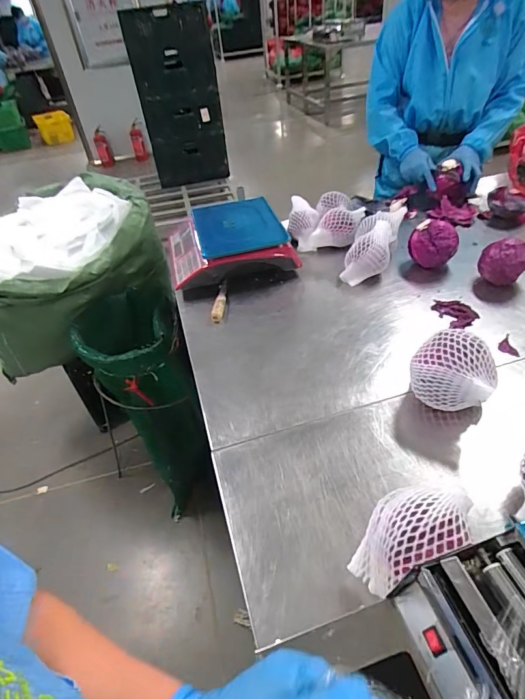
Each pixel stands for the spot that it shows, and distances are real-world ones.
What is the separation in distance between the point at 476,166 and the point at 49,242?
1.318m

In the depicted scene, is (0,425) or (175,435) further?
(0,425)

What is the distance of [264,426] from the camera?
724 mm

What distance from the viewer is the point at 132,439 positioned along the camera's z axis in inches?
63.81

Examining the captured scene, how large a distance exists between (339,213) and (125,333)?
2.648ft

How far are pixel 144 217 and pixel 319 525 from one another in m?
0.995

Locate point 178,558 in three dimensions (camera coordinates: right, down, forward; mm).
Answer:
(-268, 672, 1312)

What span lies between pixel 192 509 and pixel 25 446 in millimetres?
844

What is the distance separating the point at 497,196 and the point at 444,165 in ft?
0.615

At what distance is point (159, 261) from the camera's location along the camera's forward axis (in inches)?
54.52

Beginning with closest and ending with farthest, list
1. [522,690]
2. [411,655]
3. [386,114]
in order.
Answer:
[522,690]
[411,655]
[386,114]

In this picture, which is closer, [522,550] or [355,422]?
[522,550]

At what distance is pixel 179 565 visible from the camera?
1298mm

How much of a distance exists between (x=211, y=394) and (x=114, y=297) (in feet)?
2.202

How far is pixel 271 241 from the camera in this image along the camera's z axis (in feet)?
3.324

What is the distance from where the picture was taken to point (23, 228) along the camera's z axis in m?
1.272

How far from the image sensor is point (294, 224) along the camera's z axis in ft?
3.929

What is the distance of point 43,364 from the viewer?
1.387 m

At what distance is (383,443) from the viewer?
67.6 cm

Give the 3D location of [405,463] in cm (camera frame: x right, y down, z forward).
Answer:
(22.7, 18.0, 64.8)

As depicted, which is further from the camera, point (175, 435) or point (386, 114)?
point (175, 435)

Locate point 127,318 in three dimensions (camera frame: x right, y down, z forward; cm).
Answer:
(-44.9, -10.3, 136.6)

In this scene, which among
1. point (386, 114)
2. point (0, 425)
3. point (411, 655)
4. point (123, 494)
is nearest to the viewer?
point (411, 655)
